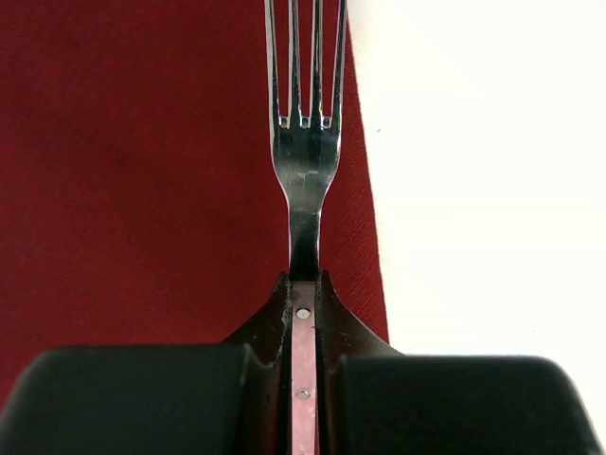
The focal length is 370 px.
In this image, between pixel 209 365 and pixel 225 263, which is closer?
pixel 209 365

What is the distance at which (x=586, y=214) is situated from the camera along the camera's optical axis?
205 millimetres

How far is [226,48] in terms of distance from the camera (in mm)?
158

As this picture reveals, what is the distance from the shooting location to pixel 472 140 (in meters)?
0.18

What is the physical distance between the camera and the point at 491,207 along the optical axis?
196mm

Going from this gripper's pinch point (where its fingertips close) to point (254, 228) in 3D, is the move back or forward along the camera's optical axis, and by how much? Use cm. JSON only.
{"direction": "forward", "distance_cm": 3.2}

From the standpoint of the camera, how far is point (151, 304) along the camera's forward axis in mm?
185

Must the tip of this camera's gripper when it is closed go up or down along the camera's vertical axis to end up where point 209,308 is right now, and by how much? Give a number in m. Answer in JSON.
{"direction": "down", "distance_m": 0.022}

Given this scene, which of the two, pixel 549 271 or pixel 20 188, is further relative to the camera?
pixel 549 271

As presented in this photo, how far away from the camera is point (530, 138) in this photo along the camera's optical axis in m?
0.19

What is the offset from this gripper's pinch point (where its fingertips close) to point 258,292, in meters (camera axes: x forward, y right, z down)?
(0.041, -0.024, 0.013)

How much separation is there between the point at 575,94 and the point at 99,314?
0.26 metres

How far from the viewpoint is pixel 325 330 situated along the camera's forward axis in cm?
8.9

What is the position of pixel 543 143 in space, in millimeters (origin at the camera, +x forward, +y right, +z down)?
(190, 122, -44)

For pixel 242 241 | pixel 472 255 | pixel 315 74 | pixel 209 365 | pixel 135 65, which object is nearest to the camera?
pixel 209 365

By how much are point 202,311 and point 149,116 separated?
97 mm

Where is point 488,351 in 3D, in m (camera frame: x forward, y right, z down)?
(0.222, 0.108, 0.073)

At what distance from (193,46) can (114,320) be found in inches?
5.33

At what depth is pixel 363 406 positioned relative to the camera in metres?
0.03

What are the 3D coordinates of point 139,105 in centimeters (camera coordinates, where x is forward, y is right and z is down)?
(16.0, -7.3, -5.4)

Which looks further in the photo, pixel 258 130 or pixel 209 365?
pixel 258 130

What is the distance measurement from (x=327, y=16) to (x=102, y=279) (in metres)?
0.16

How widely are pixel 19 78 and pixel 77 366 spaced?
171mm

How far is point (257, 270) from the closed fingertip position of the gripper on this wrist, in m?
0.04

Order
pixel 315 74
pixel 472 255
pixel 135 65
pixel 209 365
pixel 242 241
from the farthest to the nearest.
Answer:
pixel 472 255 → pixel 242 241 → pixel 135 65 → pixel 315 74 → pixel 209 365

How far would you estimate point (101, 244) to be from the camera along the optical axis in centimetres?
17.4

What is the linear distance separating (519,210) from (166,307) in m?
0.19
